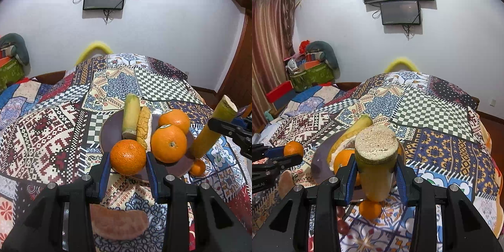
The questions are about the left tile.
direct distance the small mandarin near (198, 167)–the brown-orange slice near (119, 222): 158 mm
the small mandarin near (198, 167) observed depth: 175 mm
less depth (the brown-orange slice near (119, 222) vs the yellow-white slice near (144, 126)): the brown-orange slice
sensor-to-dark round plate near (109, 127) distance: 235 mm
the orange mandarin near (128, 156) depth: 102 mm
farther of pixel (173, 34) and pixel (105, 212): pixel (173, 34)
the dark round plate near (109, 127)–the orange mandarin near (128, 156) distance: 140 mm
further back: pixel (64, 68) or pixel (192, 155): pixel (64, 68)
